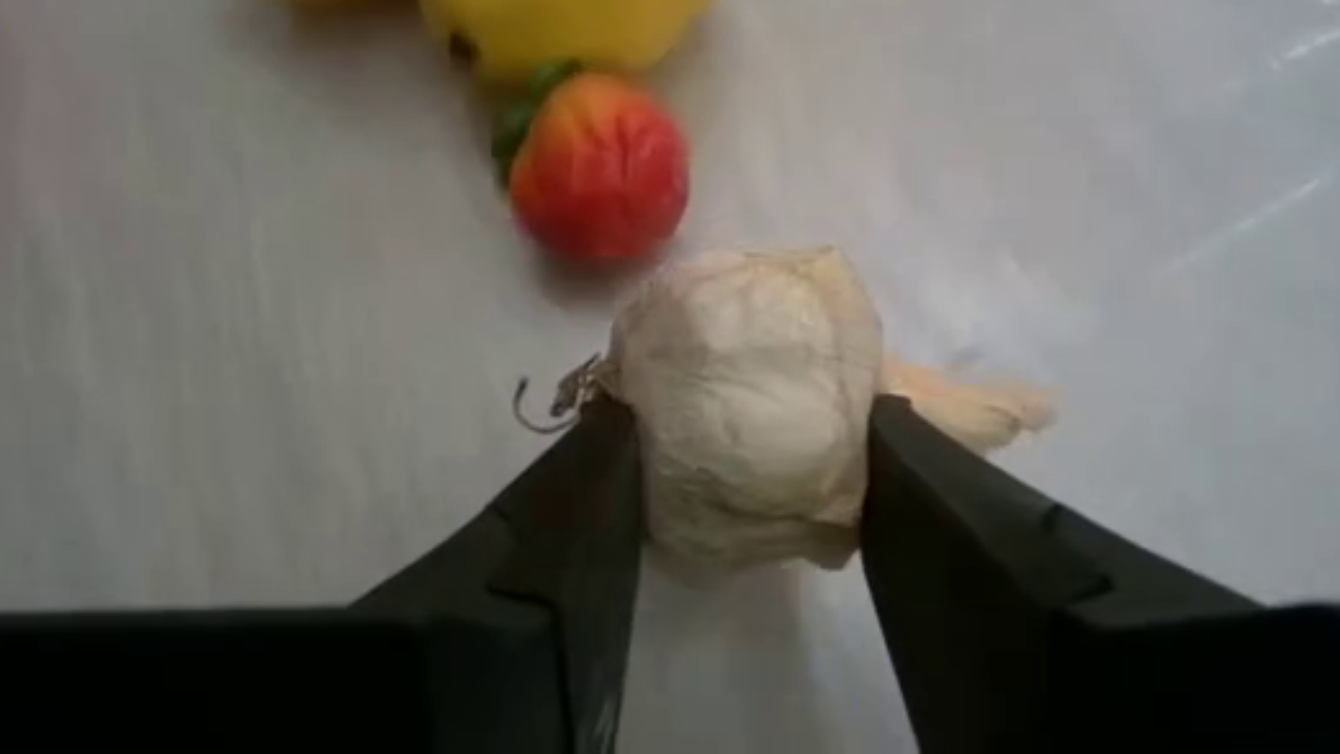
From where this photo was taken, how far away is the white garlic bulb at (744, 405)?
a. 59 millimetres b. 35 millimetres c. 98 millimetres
c. 98 millimetres
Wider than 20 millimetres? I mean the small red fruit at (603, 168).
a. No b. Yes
b. Yes
